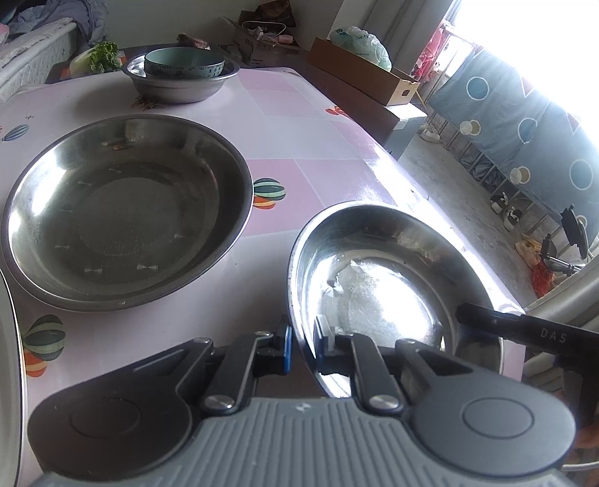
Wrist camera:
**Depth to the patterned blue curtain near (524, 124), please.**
1426 millimeters

